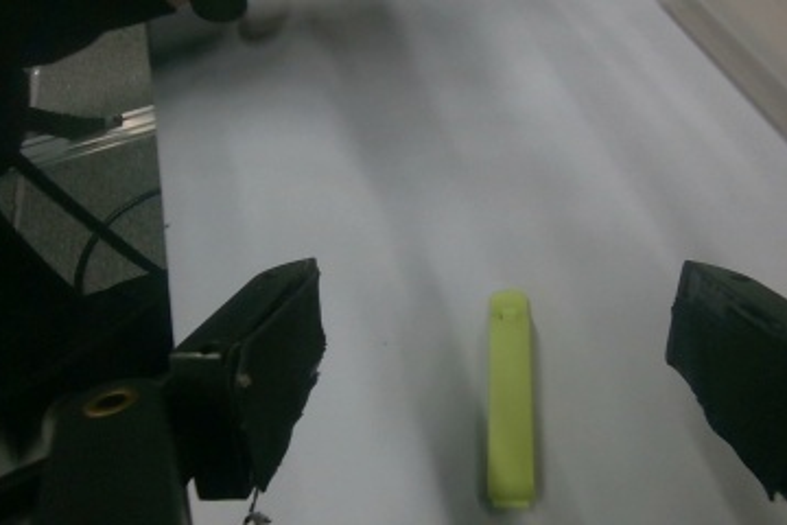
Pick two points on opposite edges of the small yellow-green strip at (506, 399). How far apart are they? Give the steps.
Physical span ≈ 1.4 cm
Edges: (488, 399), (534, 399)
Span in pixels = 534 − 488 = 46 px
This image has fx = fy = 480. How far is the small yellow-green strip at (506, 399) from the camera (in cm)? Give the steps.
Depth = focal length × physical span ÷ span in pixels = 480 × 1.4 ÷ 46 = 14.6 cm
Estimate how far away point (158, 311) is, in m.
0.270
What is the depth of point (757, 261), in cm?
16.7
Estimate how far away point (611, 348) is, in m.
0.158
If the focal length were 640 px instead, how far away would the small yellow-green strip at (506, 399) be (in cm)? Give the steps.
Depth = focal length × physical span ÷ span in pixels = 640 × 1.4 ÷ 46 = 19.5 cm
